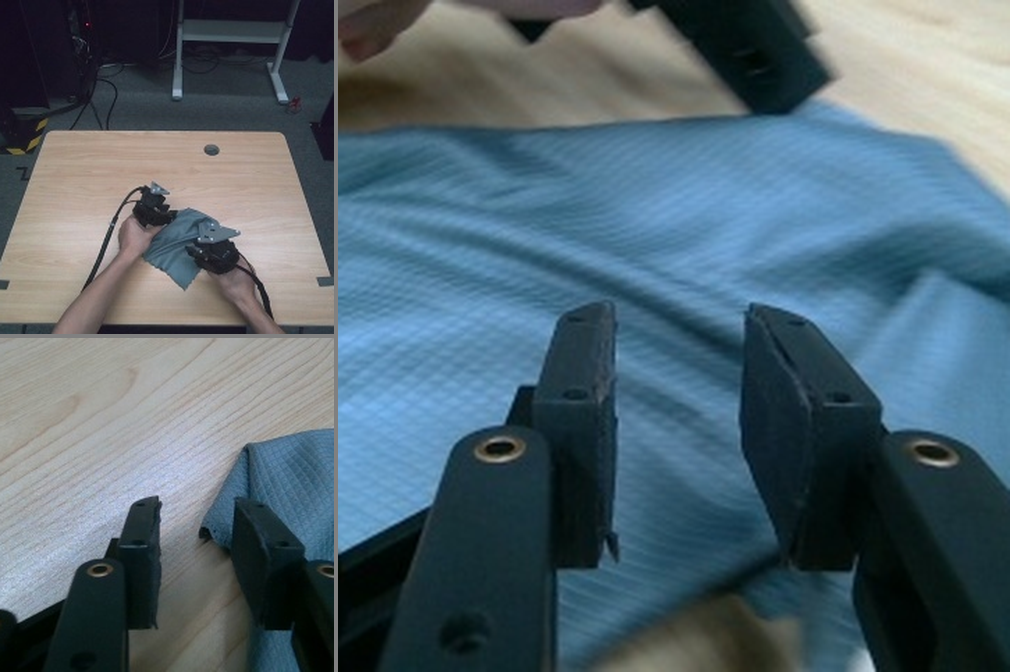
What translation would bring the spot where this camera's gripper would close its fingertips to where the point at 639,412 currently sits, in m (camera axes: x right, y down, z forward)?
(-0.009, 0.011, 0.022)

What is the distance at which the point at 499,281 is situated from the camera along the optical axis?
0.15 meters

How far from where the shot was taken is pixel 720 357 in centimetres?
13.4

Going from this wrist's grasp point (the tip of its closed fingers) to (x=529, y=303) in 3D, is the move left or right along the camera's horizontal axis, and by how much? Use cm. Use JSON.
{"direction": "left", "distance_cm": 3.7}

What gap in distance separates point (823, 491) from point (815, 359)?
0.057 ft

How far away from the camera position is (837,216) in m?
0.16

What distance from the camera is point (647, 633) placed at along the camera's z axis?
113 millimetres

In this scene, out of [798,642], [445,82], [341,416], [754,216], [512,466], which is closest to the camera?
[512,466]

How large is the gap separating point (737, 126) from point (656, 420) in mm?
85

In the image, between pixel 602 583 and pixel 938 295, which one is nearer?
pixel 602 583

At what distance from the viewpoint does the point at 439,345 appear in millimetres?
142

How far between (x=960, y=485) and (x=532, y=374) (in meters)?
0.10

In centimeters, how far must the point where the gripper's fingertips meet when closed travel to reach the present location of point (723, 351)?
2.3

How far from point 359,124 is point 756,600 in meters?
0.17

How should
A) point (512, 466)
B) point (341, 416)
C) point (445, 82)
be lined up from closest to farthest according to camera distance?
point (512, 466)
point (341, 416)
point (445, 82)

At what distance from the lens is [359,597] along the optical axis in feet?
0.20

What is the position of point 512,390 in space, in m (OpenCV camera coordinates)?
(-0.037, 0.012, 0.137)

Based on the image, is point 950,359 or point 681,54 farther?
point 681,54

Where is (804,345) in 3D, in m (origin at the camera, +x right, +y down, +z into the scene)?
(0.018, 0.001, 0.087)

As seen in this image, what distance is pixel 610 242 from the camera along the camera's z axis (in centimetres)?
15.7

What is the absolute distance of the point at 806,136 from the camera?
6.43 inches

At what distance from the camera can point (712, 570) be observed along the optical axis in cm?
11.7

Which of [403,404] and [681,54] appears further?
[681,54]

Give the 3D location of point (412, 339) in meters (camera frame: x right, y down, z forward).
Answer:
(-0.063, 0.001, 0.142)

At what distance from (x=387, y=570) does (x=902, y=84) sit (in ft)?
0.69

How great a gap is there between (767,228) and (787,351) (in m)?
0.08

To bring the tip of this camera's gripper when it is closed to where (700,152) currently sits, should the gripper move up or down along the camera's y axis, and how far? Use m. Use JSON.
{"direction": "up", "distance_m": 0.056}
